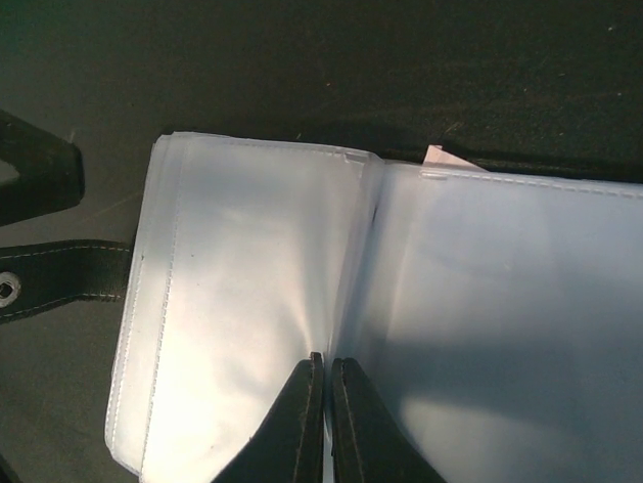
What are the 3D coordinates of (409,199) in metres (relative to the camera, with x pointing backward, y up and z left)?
(-0.087, 0.009, -0.019)

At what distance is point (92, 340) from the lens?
15.0 centimetres

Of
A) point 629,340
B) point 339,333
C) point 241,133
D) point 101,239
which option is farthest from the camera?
point 101,239

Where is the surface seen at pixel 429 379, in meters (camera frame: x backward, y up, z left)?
(-0.083, -0.028, -0.022)

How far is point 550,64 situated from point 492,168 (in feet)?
0.08

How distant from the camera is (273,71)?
119mm

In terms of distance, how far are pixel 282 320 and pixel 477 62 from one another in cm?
7.6

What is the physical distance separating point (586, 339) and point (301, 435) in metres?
0.05

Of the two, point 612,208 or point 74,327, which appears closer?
point 612,208

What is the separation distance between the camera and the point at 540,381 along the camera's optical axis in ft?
0.24

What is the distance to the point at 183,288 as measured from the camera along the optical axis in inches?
4.45

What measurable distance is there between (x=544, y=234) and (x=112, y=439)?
0.464 ft

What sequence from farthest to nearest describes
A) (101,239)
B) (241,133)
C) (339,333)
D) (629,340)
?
(101,239), (241,133), (339,333), (629,340)

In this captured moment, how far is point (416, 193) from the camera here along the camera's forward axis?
0.284ft

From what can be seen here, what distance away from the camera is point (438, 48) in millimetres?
97

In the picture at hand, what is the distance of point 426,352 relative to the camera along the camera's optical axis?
83mm

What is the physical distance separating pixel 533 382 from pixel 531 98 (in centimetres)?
6.0

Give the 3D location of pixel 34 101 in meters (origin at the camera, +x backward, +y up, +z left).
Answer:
(-0.179, 0.064, 0.131)

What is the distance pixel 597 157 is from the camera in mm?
81

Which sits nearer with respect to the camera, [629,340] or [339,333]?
[629,340]

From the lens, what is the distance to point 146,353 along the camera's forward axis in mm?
120

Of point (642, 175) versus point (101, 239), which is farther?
point (101, 239)

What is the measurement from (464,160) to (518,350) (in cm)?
4.3
